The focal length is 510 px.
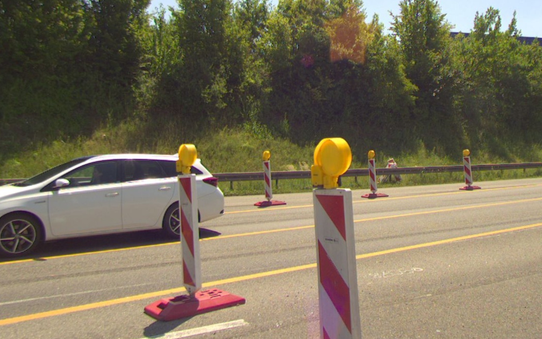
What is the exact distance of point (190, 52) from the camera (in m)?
28.2

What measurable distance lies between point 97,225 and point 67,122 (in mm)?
16065

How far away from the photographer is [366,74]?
30.1 meters

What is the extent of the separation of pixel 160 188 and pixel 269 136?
17359mm

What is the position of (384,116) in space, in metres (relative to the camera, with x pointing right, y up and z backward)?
(7.05, 3.18, -31.26)

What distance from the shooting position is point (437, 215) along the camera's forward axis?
37.8ft

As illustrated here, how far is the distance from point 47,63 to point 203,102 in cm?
755

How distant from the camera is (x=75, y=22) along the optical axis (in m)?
23.7

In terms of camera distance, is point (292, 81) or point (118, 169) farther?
point (292, 81)

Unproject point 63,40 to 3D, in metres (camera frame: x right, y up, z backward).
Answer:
(-9.42, 5.66, -23.51)

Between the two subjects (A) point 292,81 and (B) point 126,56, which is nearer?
(B) point 126,56

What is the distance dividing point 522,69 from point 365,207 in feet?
108

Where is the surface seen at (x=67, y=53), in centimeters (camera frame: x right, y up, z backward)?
(-918, 506, -2336)

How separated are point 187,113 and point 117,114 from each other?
3560 mm

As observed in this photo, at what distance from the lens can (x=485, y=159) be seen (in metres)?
30.8

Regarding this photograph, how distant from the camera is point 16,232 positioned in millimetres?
7768

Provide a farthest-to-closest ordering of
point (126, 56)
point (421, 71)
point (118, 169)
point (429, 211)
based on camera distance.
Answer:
1. point (421, 71)
2. point (126, 56)
3. point (429, 211)
4. point (118, 169)

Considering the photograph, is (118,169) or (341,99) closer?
(118,169)

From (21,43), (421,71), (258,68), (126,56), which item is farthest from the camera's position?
(421,71)

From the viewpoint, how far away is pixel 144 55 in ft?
86.6

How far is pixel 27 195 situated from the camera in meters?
7.95

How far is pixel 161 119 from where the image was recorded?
2498 cm

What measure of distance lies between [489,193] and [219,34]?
684 inches
